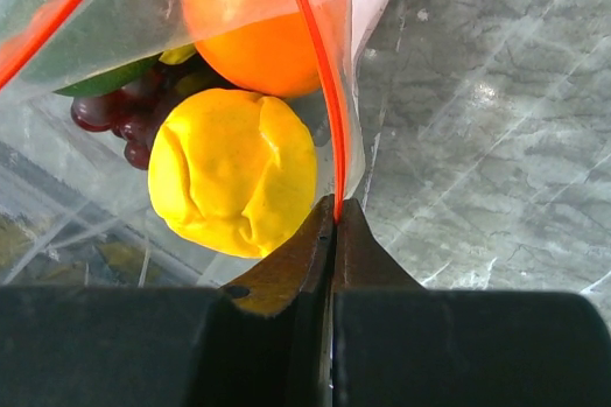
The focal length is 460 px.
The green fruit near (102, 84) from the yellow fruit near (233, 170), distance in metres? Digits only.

0.106

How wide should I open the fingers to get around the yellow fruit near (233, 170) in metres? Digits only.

0.058

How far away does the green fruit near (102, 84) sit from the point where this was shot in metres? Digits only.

0.215

